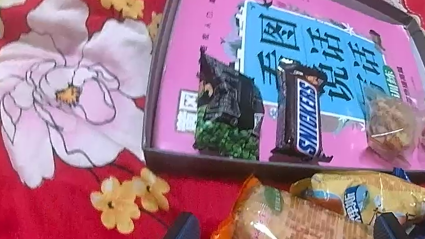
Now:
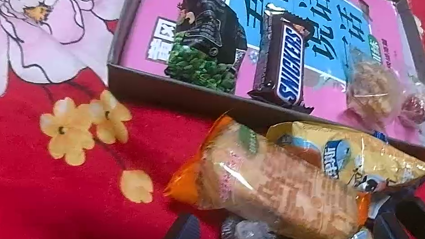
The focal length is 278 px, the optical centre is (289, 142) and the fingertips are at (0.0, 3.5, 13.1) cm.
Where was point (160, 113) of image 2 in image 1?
[194, 182]
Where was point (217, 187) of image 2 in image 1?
out of view
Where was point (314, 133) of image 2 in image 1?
[332, 183]
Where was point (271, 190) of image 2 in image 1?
out of view
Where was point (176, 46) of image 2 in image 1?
[200, 122]
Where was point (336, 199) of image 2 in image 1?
out of view
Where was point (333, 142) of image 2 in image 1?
[352, 188]
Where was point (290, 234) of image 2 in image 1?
out of view
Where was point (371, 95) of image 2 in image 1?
[388, 132]
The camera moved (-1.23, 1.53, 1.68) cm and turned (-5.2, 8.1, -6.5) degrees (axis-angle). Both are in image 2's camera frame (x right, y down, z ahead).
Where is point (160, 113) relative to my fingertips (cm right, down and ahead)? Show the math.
Same point in image 1: (194, 182)
Lens distortion: too large to triangulate
Estimated depth ≈ 12.2 cm
Right of the camera ≈ -6.1 cm
Down from the camera ≈ -1.4 cm
From the fingertips = (right, down, depth) - fingertips = (-6.1, -1.4, 12.2) - (0.0, 3.5, 13.1) = (-6.1, -4.9, -0.9) cm
Is that point where the fingertips would close? no
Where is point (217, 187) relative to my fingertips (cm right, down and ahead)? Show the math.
Same point in image 1: out of view, so can't triangulate
Estimated depth ≈ 11.1 cm
Right of the camera = (x - centre x) × depth / focal length = (217 - 289) × 11.1 / 278 = -2.9 cm
Down from the camera = (y - centre y) × depth / focal length = (187 - 142) × 11.1 / 278 = 1.8 cm
From the fingertips = (right, down, depth) - fingertips = (-2.9, 1.8, 11.1) - (0.0, 3.5, 13.1) = (-2.9, -1.7, -2.0) cm
Is that point where the fingertips would close? no
